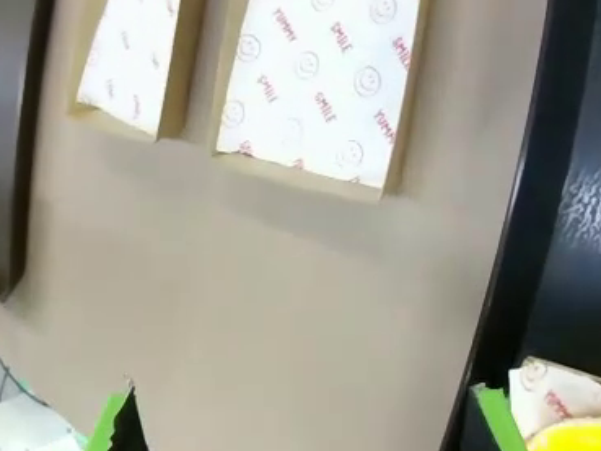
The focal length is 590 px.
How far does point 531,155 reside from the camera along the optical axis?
0.259 m

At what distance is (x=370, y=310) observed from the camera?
0.350 metres

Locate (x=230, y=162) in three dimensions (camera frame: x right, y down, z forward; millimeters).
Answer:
(-47, -42, 390)

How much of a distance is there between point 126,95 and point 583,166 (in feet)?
1.174

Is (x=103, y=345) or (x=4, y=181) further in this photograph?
(x=4, y=181)

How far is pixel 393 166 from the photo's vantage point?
328 millimetres

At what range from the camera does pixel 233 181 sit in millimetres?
407

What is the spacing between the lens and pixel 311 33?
35.5 cm

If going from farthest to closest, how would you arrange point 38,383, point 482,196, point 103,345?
point 38,383, point 103,345, point 482,196

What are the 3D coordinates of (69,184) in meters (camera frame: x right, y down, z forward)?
(-0.220, -0.040, 0.534)

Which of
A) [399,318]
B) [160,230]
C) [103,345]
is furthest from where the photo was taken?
[103,345]

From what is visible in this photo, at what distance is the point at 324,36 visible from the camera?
1.149 feet

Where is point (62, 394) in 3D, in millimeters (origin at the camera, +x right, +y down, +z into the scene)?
(-253, 180, 577)

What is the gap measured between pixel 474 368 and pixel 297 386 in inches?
5.65

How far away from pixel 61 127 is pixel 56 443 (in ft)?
1.665

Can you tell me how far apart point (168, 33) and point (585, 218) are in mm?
328

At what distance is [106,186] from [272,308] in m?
0.203

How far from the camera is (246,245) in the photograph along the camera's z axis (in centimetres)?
40.5

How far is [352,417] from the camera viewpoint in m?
0.363

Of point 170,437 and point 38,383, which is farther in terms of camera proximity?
point 38,383

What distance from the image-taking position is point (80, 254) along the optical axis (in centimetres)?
52.8

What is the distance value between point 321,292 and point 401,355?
0.066 m

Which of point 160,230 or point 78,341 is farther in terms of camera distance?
point 78,341
